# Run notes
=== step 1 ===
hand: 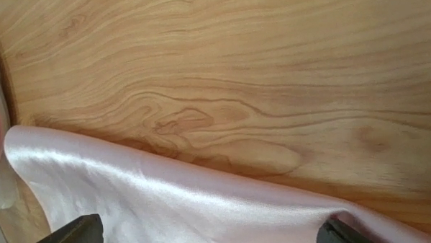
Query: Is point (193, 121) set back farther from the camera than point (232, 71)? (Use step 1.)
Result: yes
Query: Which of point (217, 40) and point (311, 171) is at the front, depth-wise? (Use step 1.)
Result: Point (311, 171) is the nearer one.
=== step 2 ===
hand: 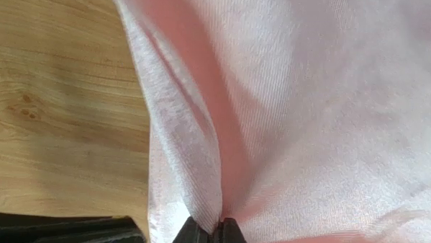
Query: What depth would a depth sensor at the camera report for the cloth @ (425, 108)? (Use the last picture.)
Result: 175 mm from the camera.
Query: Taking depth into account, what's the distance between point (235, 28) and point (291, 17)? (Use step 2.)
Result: Just about 23 mm.
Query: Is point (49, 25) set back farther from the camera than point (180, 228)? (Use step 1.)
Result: yes
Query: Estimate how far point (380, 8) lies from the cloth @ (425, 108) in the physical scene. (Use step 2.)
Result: Roughly 41 mm in a straight line.
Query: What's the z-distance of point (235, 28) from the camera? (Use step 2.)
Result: Maybe 190 mm.
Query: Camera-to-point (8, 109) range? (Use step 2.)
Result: About 287 mm from the camera.
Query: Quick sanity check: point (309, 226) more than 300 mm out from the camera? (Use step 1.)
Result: no
